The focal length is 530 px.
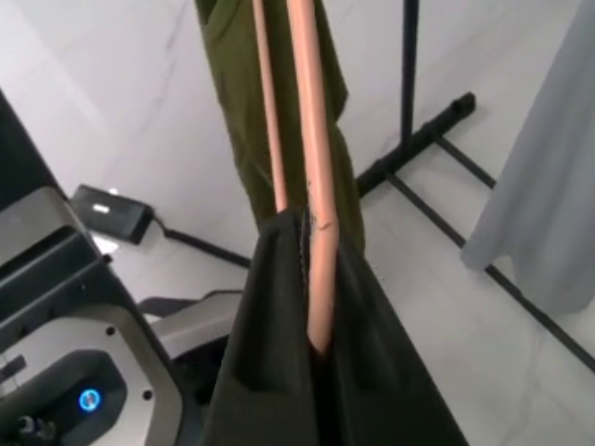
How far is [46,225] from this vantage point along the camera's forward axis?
42.9cm

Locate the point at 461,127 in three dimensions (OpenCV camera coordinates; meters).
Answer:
(0.371, -0.217, 1.246)

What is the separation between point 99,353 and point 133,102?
46.09 inches

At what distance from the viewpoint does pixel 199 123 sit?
4.510 ft

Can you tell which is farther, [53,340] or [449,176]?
[449,176]

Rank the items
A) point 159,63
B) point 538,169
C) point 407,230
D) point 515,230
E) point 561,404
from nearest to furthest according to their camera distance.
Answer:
point 538,169 < point 515,230 < point 561,404 < point 407,230 < point 159,63

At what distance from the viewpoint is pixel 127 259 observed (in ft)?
4.001

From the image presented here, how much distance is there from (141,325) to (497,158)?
3.247ft

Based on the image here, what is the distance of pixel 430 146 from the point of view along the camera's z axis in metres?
1.235

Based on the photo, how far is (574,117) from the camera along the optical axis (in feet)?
1.679

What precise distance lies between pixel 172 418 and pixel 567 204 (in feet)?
1.581

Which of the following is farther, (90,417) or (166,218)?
(166,218)

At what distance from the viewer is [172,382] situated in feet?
1.255

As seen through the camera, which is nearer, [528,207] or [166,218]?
[528,207]

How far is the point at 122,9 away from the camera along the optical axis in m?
1.618

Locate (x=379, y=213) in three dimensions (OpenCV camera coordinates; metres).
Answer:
(0.178, -0.019, 1.191)

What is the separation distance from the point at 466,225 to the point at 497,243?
36.7cm

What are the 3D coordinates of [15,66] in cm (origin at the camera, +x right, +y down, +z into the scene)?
(-86.3, -48.0, 157.1)

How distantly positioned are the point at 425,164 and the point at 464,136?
0.111 meters

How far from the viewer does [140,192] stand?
130.3 cm

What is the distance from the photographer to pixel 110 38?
5.135 ft

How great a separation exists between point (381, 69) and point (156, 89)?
602mm

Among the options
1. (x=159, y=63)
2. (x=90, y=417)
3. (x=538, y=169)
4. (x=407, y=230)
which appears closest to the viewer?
(x=90, y=417)
